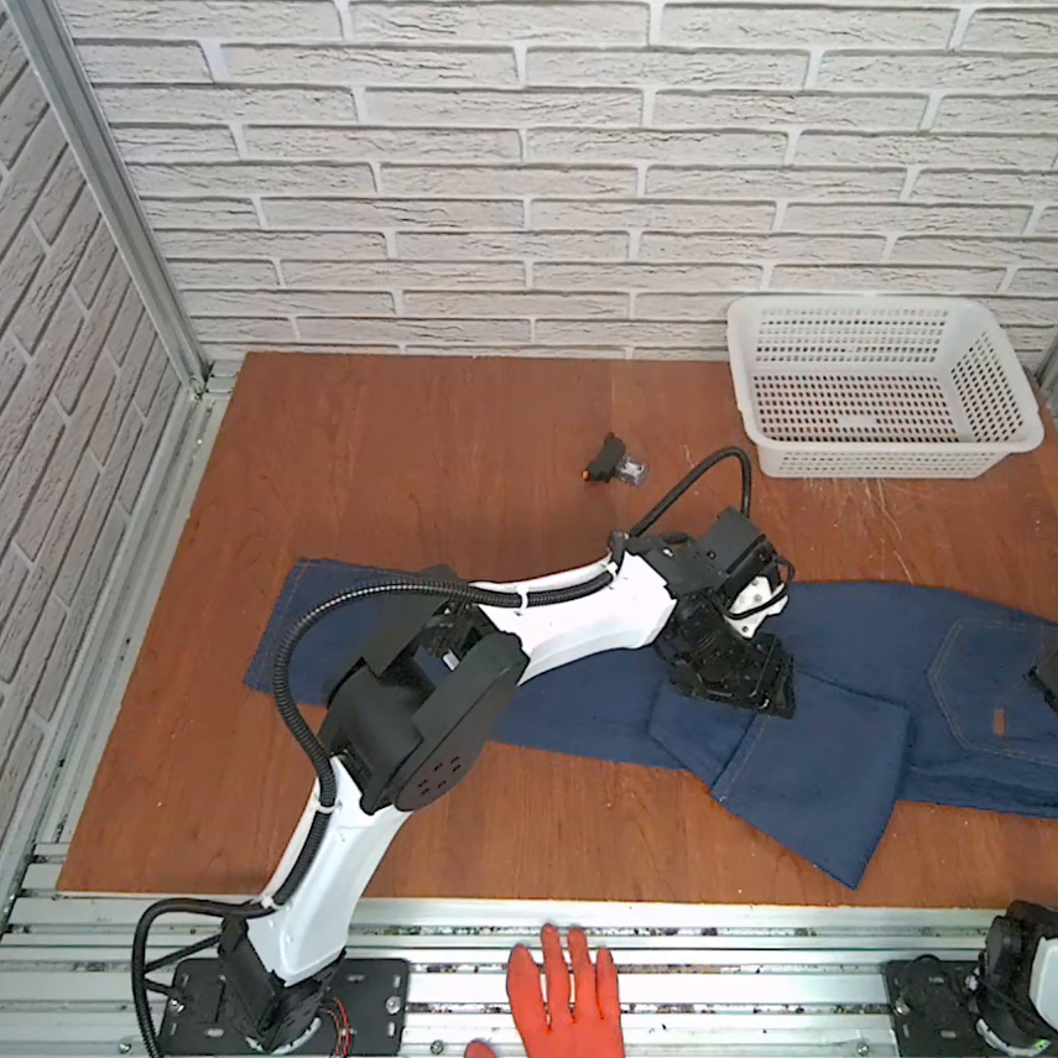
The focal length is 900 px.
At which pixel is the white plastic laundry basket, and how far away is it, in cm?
(823, 386), 123.4 cm
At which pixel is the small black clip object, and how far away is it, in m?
(610, 463), 1.121 m
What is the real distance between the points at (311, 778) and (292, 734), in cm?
38.4
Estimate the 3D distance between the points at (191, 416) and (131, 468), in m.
0.15
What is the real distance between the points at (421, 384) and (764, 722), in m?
0.64
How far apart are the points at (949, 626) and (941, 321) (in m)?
0.46
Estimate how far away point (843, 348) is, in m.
1.24
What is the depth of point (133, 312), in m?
1.12
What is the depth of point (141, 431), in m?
1.14
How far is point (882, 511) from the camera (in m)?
1.11
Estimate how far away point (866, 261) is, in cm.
116.2
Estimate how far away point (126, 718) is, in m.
0.92
